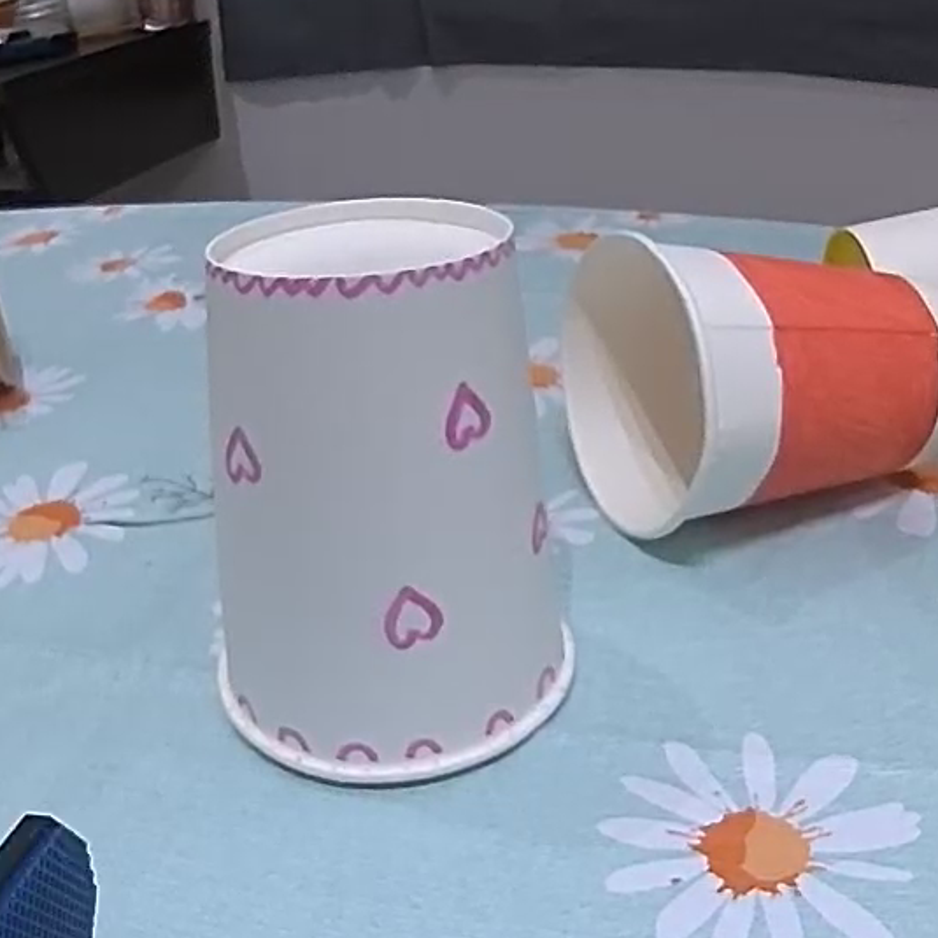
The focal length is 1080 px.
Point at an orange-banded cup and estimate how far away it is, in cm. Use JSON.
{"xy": [723, 381], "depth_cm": 22.6}
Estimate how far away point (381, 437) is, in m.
0.169
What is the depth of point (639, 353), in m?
0.262
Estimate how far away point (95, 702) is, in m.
0.214
